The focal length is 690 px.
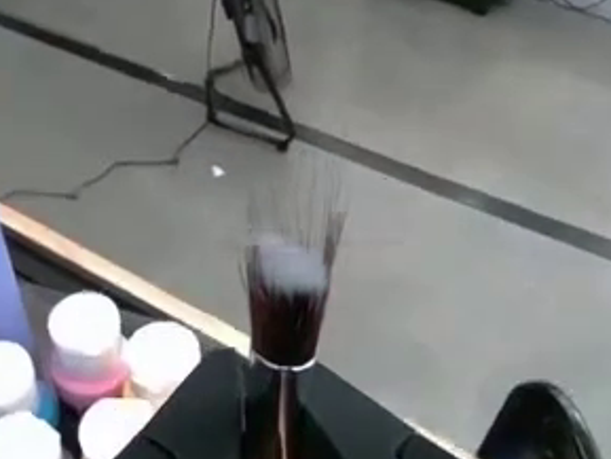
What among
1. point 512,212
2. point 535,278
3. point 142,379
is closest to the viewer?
point 142,379

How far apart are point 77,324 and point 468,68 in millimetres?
2252

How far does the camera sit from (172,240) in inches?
64.15

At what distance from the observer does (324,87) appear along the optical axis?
218.6cm

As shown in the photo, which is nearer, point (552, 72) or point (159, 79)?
point (159, 79)

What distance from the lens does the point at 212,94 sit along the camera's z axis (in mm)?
2064

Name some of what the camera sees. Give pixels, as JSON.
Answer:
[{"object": "thin dark-handled paintbrush", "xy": [280, 331]}]

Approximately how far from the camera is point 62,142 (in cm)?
187.7

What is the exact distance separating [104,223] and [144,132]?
393 mm

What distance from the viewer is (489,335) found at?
1.52 metres

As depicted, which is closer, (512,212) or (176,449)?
(176,449)

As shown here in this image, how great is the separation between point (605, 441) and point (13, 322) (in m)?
1.34

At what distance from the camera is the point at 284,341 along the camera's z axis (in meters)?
0.09

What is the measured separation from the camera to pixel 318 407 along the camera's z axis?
0.08 metres

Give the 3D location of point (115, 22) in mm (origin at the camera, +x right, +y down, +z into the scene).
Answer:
(-691, -752, 2423)

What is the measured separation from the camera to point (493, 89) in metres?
2.25

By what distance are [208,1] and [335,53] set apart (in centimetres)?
58.1

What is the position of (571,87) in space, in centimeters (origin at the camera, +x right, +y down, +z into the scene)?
(81.4, -44.0, 229.6)
